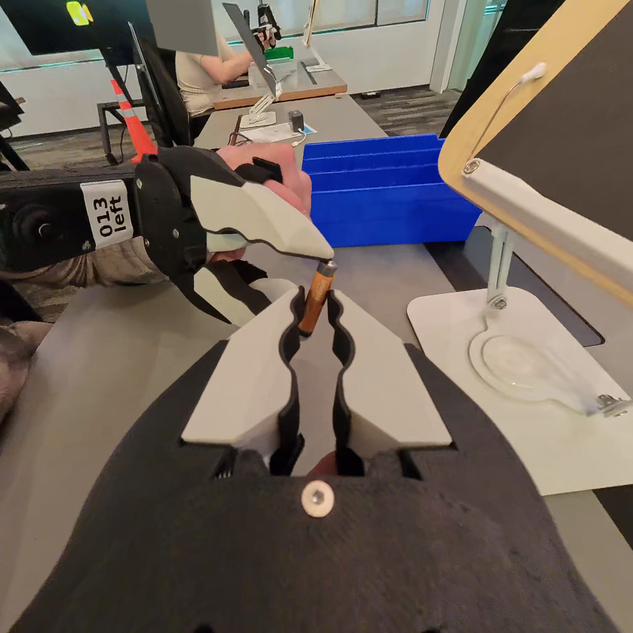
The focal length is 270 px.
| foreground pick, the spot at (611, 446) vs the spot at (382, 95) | The spot at (611, 446). |
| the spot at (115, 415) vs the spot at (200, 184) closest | The spot at (200, 184). |
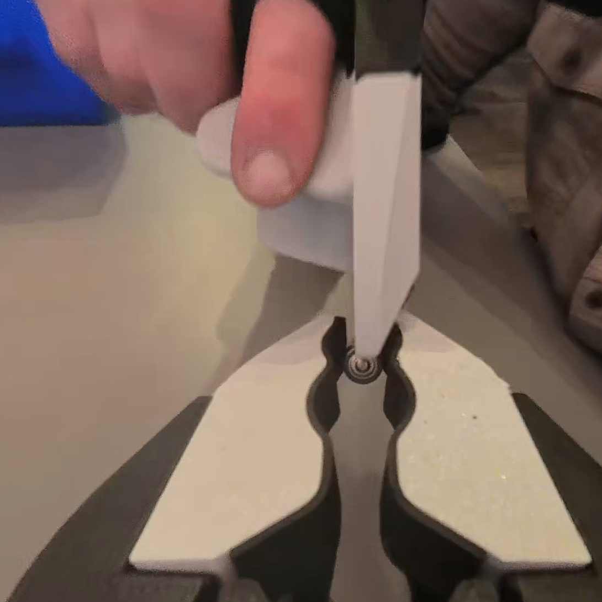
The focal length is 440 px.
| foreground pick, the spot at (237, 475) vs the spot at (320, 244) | The spot at (237, 475). |
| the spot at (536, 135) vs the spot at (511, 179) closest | The spot at (536, 135). |
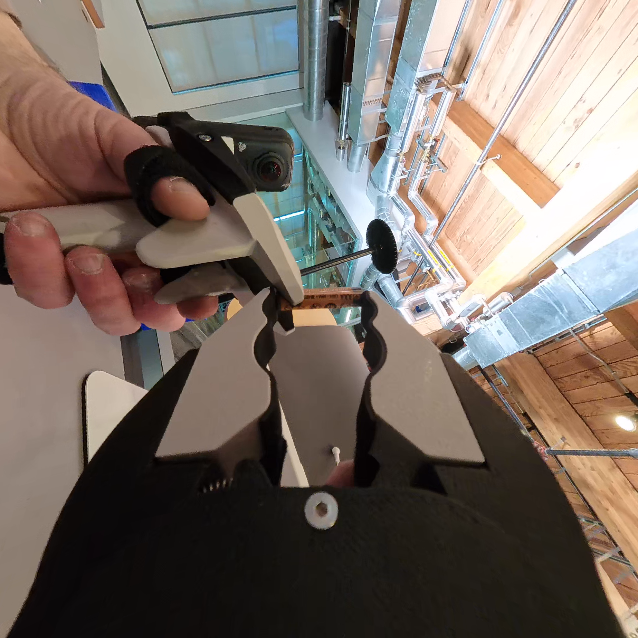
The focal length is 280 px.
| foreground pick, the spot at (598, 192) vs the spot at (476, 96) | The spot at (598, 192). |
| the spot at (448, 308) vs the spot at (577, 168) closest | The spot at (577, 168). |
